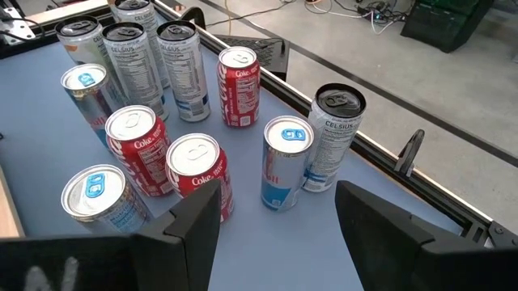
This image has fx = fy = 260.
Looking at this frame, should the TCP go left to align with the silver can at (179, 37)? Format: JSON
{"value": true}
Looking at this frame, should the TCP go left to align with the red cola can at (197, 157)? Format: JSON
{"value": true}
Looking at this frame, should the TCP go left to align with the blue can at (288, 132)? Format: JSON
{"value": false}
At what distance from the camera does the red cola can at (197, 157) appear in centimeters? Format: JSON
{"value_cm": 26.5}
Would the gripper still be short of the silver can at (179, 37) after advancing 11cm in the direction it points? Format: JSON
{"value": true}
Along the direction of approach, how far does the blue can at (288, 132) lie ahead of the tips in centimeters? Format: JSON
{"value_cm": 16.7}
